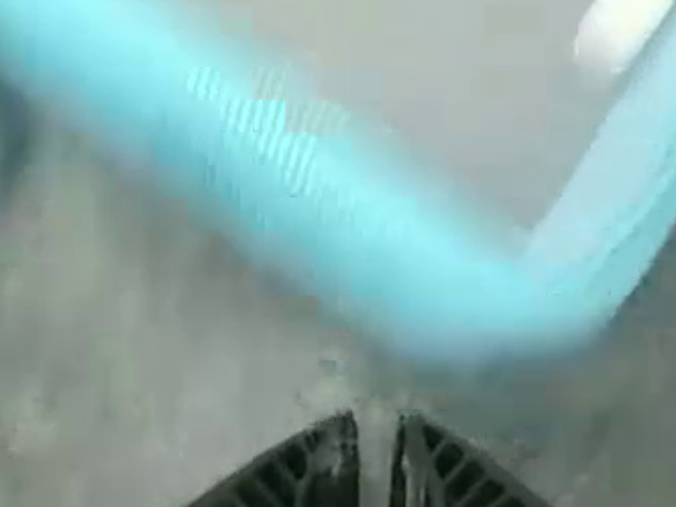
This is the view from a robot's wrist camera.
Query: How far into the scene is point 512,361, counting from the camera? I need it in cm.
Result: 15.0 centimeters.
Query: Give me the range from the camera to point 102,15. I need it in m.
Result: About 0.144 meters from the camera.
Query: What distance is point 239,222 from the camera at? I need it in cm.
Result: Looks like 14.8 centimeters.
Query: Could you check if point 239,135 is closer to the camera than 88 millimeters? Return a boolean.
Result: false
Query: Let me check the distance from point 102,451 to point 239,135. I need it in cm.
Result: Around 5.1 centimeters, point to point.
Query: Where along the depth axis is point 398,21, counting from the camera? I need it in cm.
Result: It's 15.7 centimeters away.
